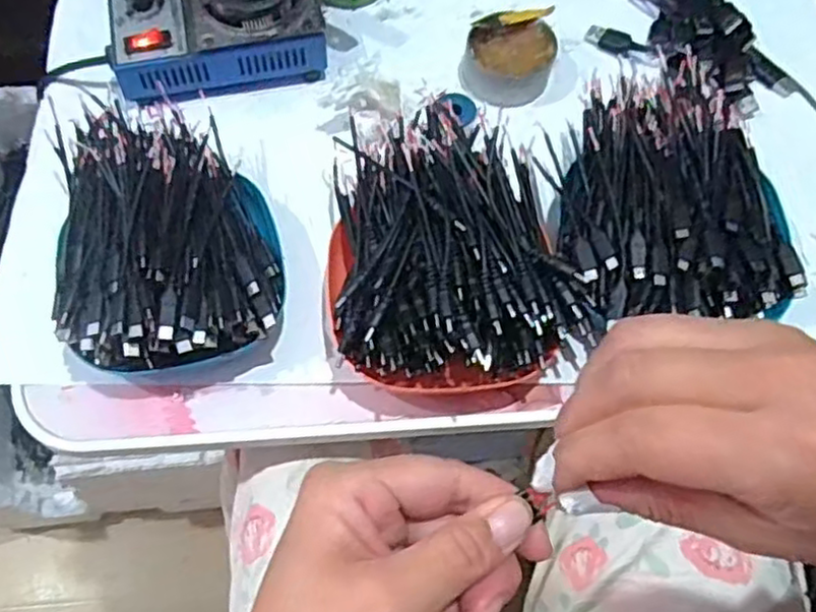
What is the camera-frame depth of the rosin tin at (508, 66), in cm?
52.3
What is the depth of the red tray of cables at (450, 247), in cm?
43.3
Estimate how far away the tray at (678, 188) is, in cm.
44.9
